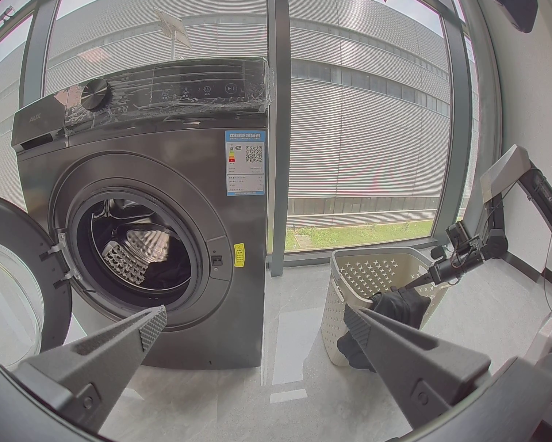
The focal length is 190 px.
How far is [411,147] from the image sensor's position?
110.8 cm

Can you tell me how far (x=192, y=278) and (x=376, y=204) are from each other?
121.5cm

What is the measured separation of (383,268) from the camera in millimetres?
704

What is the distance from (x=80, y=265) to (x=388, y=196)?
1548mm

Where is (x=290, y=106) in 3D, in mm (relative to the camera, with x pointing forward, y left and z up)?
(750, -74, 498)

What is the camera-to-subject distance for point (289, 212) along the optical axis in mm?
1088

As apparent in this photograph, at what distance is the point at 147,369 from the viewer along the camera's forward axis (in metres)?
0.470

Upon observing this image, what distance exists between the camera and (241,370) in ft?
1.802

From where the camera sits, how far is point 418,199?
1293mm

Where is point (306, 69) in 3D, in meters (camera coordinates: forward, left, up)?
(0.798, -0.176, 0.756)

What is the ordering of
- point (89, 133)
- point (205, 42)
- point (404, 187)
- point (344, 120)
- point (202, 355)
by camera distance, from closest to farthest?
point (89, 133), point (202, 355), point (205, 42), point (344, 120), point (404, 187)

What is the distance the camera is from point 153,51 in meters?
0.616

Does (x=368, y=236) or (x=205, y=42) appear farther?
(x=368, y=236)

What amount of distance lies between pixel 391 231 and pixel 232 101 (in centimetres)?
145.0

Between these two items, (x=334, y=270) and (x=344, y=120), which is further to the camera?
(x=344, y=120)

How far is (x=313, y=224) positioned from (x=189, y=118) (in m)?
0.985

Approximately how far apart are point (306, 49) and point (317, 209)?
0.876 meters

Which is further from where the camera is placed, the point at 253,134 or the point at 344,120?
the point at 344,120

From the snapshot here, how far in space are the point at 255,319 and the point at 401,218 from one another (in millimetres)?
1343

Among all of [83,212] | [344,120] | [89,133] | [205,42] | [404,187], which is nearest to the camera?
[89,133]

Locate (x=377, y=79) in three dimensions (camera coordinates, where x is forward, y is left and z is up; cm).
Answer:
(88.5, -62.1, 81.2)

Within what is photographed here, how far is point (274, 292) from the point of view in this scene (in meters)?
0.947

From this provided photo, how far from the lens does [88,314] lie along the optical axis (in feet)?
1.145
